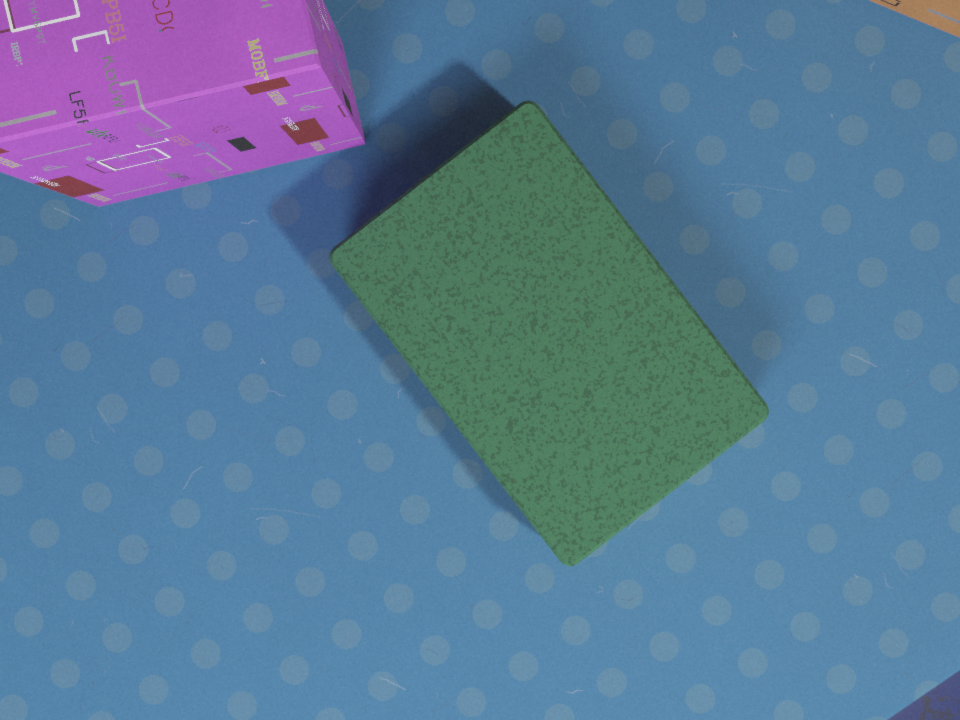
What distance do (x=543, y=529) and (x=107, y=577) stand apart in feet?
0.415

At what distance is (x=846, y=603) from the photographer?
32.2 centimetres

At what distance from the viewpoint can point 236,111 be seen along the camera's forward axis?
0.819ft

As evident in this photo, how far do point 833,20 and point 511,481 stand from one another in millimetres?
159

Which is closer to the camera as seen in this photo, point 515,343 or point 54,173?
point 54,173

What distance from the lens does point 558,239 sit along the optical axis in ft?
0.969

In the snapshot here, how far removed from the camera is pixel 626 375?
0.971ft

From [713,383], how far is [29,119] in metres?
0.175

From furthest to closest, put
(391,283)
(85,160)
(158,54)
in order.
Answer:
(391,283), (85,160), (158,54)

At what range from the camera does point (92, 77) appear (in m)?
0.230

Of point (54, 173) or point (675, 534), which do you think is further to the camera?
point (675, 534)

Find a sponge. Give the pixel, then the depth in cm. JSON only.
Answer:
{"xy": [549, 333], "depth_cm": 29.6}

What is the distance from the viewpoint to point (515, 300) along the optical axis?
296 mm

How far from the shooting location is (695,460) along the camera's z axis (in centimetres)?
29.6

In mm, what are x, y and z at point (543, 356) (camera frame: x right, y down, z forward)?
(17, -1, 296)

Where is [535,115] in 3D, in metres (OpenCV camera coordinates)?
(0.014, -0.064, 0.295)

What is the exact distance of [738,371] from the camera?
296mm

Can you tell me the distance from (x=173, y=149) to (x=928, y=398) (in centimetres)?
21.6
